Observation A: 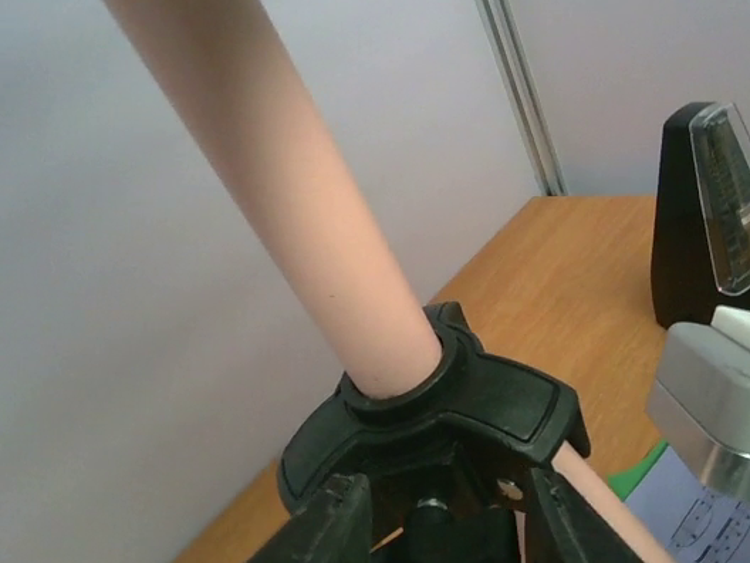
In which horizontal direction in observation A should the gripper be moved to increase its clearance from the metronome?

left

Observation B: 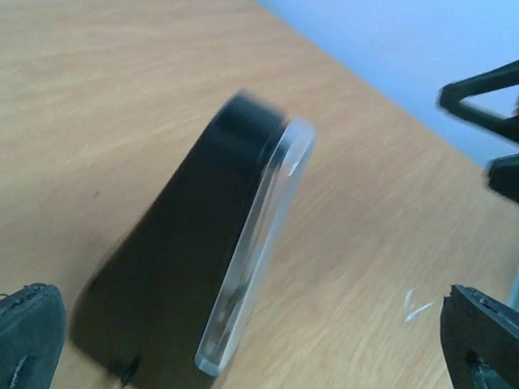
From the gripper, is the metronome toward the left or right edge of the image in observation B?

left

